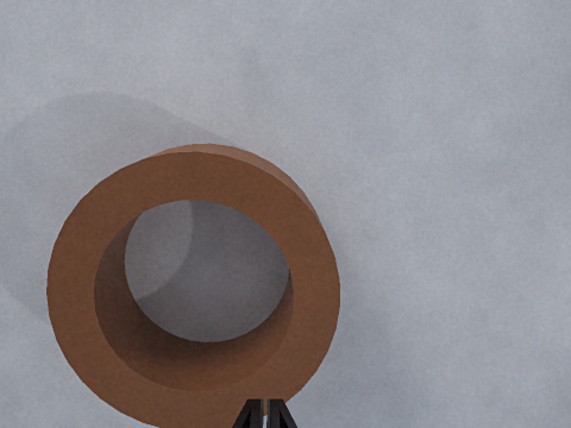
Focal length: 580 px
please estimate depth for point column 320, row 45
A rough figure will do. Use a full sentence.

Measured from the camera, point column 320, row 45 is 25 centimetres away.

Which is farther out, point column 501, row 363 or point column 164, row 365? Use a full sentence.

Of point column 501, row 363 and point column 164, row 365, the one sitting further away is point column 501, row 363.

Point column 126, row 384 is how far from the camera? A rough figure will do. Use a full sentence.

The camera's distance to point column 126, row 384 comes out to 23 centimetres.

What's the range from the camera to point column 533, row 33? A rough figure will do. Use a full sentence.

From the viewpoint of this photo, point column 533, row 33 is 25 centimetres away.

Give me the depth of point column 200, row 172. A rough figure will do. Use a full sentence.

The distance between the lens and point column 200, row 172 is 21 centimetres.

Can you tell how far point column 313, row 219 is from the camera? A rough figure will do. Use a full sentence.

Point column 313, row 219 has a depth from the camera of 22 centimetres.

How far is point column 313, row 219 to point column 164, row 365? A rough figure will do. Use a full sentence.

A string stretched from point column 313, row 219 to point column 164, row 365 would measure 9 centimetres.

